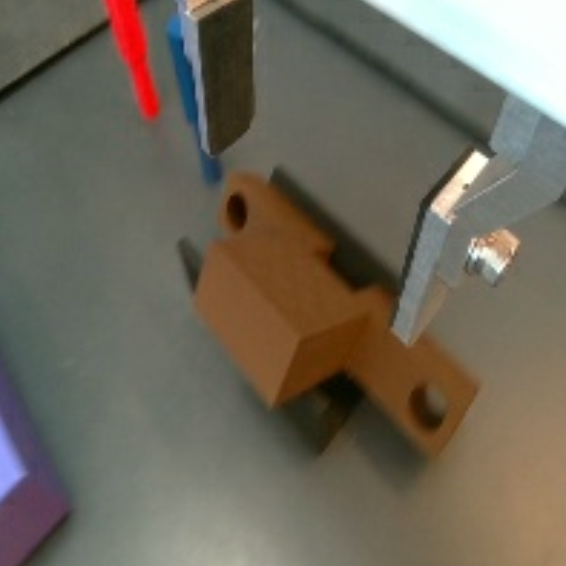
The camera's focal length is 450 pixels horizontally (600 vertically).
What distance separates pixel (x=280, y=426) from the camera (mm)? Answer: 272
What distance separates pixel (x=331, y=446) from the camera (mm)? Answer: 264
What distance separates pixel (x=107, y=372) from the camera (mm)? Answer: 295
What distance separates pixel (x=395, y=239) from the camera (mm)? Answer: 328
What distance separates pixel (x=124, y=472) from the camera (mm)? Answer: 264
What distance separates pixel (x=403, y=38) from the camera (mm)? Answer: 393
